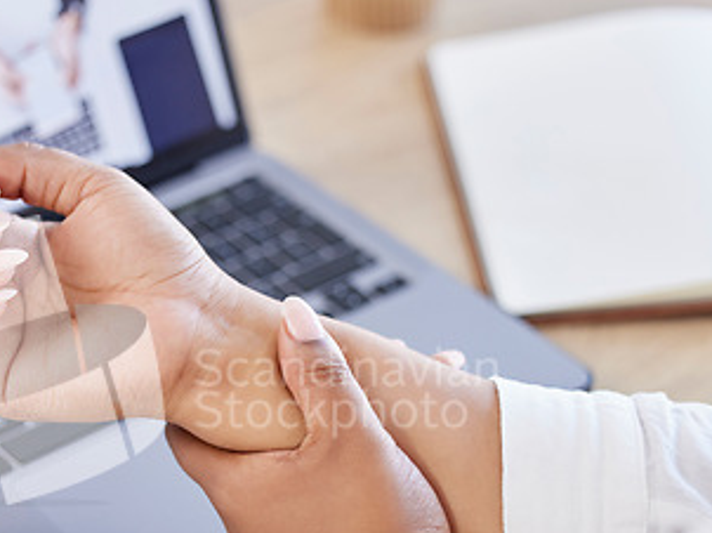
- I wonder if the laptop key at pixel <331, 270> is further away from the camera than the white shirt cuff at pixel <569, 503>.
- yep
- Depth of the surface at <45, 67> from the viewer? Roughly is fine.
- 97 centimeters
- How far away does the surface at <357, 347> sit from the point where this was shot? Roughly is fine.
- 84 centimeters
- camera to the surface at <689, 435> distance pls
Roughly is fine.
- 78 centimeters
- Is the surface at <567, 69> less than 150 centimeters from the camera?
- yep
